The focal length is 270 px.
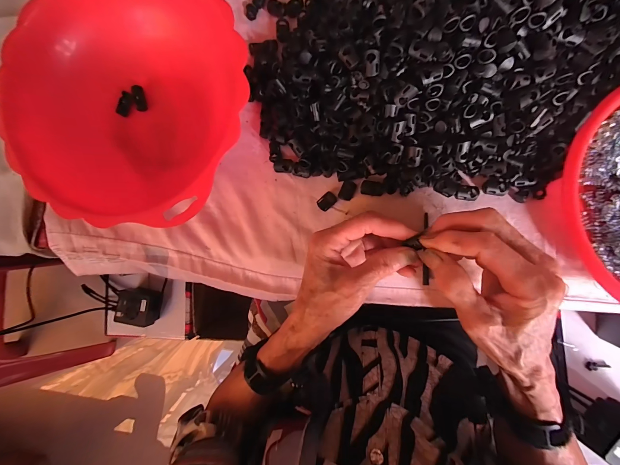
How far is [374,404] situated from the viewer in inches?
11.34

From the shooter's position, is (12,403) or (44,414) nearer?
(12,403)

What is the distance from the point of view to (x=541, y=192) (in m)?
0.259

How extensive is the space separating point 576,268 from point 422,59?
0.234 metres

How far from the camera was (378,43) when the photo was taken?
233 mm

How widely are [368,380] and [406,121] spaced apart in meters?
0.291

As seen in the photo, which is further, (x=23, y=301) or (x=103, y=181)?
(x=23, y=301)

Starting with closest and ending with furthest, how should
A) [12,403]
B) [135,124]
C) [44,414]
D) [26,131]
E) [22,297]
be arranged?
[26,131] < [135,124] < [22,297] < [12,403] < [44,414]

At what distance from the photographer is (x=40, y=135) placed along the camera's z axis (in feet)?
0.891

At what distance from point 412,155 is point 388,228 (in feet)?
0.263

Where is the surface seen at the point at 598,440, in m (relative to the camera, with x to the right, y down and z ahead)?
(0.372, 0.270, 0.353)

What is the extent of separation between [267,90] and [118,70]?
0.555 feet

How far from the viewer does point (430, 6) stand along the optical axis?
219 millimetres

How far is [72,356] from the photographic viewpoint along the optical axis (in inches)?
30.79

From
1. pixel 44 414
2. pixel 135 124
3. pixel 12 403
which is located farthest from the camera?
pixel 44 414

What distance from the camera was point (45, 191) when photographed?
0.854 feet

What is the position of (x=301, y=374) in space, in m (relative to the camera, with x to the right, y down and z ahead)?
(-0.009, 0.153, 0.294)

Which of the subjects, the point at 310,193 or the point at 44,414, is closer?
the point at 310,193

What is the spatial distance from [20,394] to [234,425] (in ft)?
3.081

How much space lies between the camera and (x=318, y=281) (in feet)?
0.732

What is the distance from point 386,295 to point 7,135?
1.319 ft

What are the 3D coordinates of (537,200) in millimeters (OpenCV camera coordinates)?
(216, -31, 261)

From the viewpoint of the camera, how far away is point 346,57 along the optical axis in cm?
24.3
